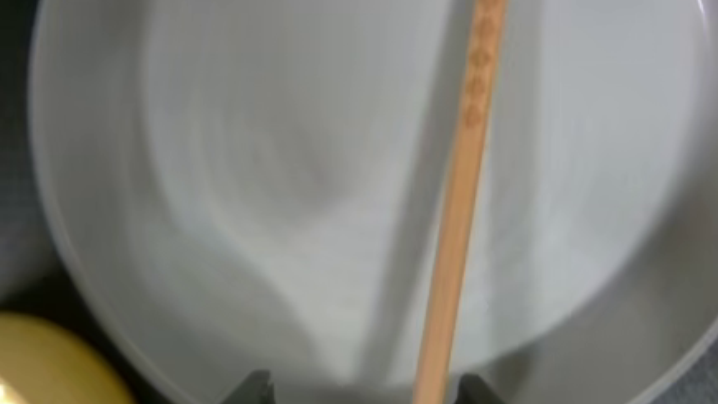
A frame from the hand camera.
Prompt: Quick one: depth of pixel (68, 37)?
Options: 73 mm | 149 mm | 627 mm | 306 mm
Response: 149 mm

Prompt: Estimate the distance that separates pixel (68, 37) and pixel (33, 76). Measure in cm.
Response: 1.5 cm

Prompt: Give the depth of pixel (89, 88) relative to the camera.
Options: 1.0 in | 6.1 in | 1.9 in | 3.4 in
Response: 6.1 in

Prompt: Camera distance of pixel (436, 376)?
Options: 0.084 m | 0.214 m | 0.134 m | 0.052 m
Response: 0.134 m

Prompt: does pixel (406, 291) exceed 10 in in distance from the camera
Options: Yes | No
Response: No

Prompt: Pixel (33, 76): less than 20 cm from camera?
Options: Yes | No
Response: Yes

